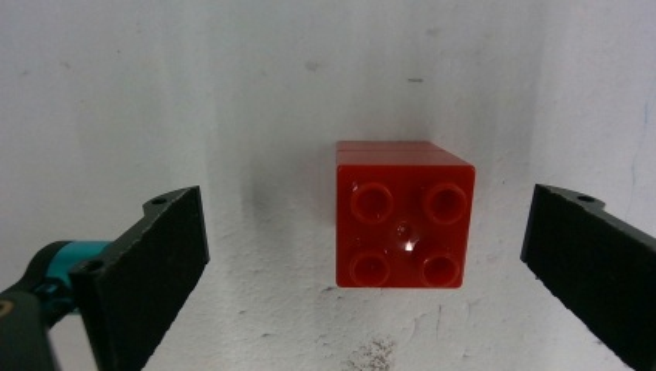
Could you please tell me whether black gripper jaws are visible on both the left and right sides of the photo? Yes, on both sides.
Tell me the distance between the camera and the glossy red plastic studded brick at pixel <404, 215>. Answer in cm. 7.7 cm
What depth does the camera see point <205, 102> at? Answer in cm. 11.2 cm
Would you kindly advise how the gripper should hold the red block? Gently, by its opposite flat sides.
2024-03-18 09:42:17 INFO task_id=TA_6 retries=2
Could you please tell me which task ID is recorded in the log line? The task ID recorded in the log line is TA_6.
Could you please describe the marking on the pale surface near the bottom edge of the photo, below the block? There is a patch of small, dark brownish speckles on the surface.
